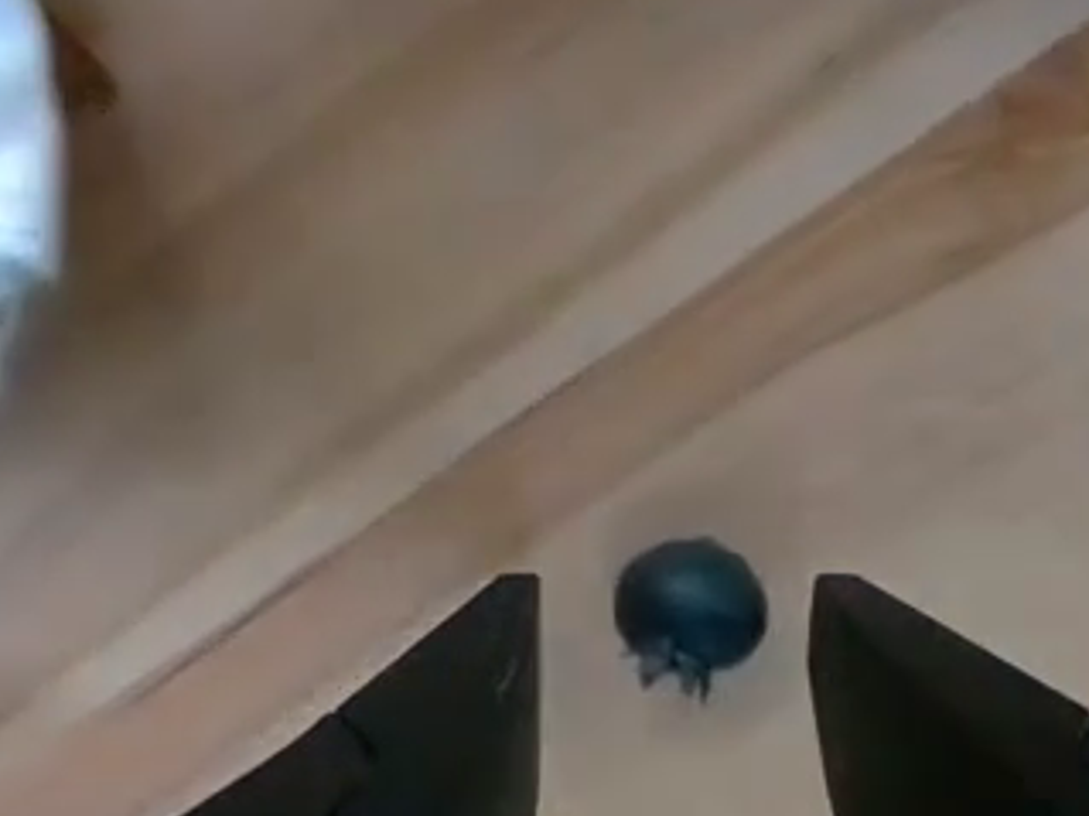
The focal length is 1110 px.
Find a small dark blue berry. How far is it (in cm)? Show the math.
Pixel: (691, 588)
Edge pixels: (629, 644), (760, 586)
Span in the image = √((760 - 629)² + (644 - 586)²) = 143 px
True span ≈ 1.5 cm
Distance = focal length × true span / span in the image = 1110 × 1.5 / 143 = 11.6 cm
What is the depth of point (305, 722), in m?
0.121
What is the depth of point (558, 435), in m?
0.109
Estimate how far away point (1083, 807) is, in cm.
6.3
